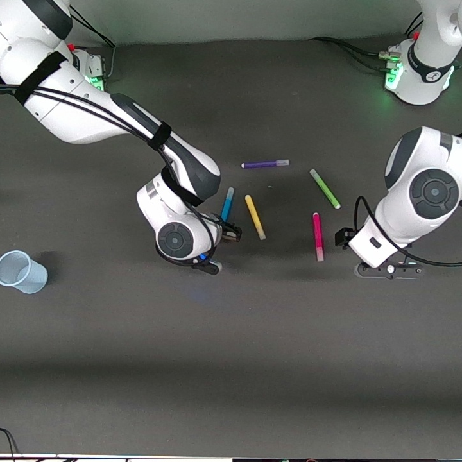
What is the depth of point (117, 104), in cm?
71.0
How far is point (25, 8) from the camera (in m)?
0.680
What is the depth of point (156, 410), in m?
0.971
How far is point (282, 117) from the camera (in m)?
1.224
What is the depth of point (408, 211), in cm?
58.7
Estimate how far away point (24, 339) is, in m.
1.033
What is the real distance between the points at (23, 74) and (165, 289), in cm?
59.5
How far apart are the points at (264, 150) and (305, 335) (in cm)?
52.4
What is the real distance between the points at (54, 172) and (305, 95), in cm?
76.5
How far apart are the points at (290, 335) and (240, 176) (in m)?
0.450
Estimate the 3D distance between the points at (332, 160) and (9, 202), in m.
0.910
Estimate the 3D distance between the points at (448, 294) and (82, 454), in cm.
94.1
